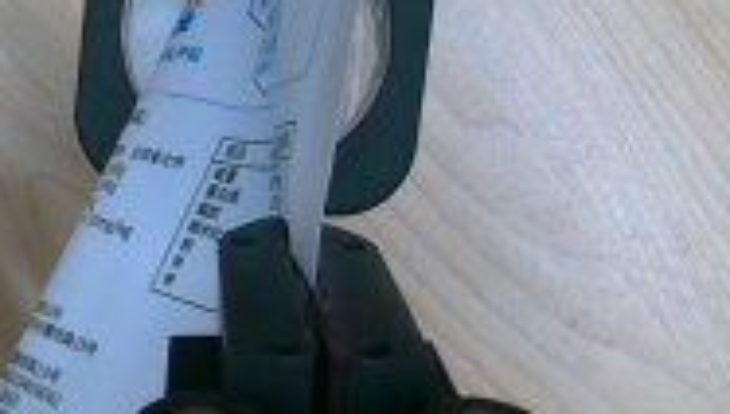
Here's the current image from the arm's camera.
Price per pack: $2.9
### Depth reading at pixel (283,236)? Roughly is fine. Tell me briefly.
Roughly 4 in from the viewpoint.

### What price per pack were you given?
$2.9 per pack

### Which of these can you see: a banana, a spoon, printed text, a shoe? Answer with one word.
Text

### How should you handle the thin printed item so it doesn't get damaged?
Grip it gently by its edge and avoid creasing or tearing it.

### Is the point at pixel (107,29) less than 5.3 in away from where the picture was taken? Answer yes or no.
No.

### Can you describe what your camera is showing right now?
Dark gripper fingers are at the bottom of the view, with a pale, thin sheet or packet between them that has printed text and a boxed table on it. Behind it is a dark, rounded object with a lighter middle, resting on a light wood-grain surface.

